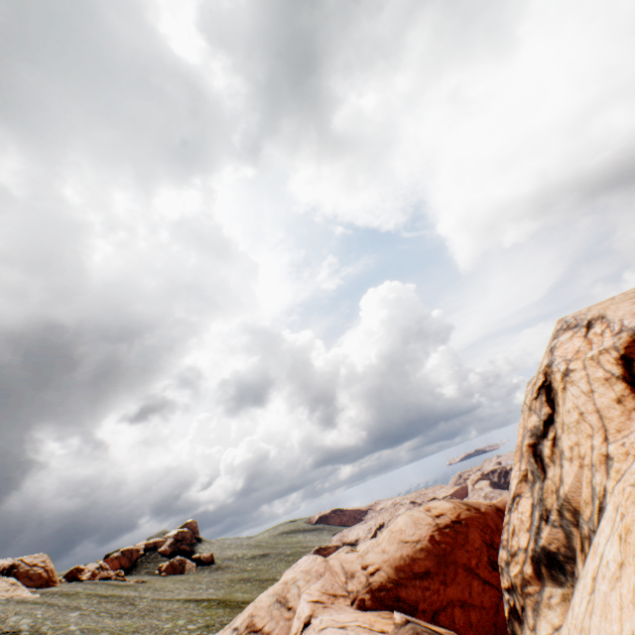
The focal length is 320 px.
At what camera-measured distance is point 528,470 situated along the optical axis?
12844 millimetres

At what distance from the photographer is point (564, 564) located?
1049 cm

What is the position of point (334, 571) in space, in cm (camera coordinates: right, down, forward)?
(106, 1544, 1934)

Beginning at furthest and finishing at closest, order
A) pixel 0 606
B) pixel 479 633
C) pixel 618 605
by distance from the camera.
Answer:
1. pixel 0 606
2. pixel 479 633
3. pixel 618 605

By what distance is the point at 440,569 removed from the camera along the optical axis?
1680 cm

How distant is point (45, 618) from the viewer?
28.0 m

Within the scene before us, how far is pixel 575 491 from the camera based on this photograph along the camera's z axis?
10.3 meters

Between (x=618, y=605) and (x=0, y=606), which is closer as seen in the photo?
(x=618, y=605)

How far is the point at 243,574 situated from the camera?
74562 millimetres

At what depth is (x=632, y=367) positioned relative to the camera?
9.11 metres

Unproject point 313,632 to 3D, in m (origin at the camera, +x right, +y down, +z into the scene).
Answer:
(-0.20, 14.39, 14.50)

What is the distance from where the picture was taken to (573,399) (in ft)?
35.8

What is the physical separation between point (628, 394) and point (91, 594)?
7713cm

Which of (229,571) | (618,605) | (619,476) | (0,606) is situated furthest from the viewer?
(229,571)

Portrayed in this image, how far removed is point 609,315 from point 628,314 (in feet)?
2.63

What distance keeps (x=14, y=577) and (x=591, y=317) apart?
86852mm

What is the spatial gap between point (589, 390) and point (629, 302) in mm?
3313

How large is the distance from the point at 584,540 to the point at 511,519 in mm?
3908

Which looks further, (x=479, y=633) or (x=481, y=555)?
(x=481, y=555)

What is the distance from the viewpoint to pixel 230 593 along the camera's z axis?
5972cm

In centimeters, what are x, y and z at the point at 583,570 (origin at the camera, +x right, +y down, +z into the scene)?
(765, 725, 912)

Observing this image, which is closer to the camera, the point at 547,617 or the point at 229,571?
the point at 547,617

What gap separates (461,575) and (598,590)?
10.9 m
